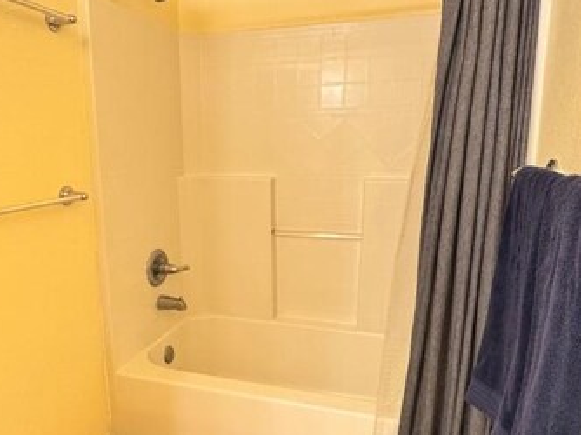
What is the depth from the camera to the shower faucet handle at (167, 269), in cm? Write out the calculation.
Edges: (151, 286), (188, 266)
Physical size across the view ≈ 19.8 cm
Size in pixels = √((188 - 151)² + (286 - 266)²) = 42 px
Focal length ≈ 440 px
Distance = focal length × physical size / size in pixels = 440 × 19.8 / 42 = 207.4 cm
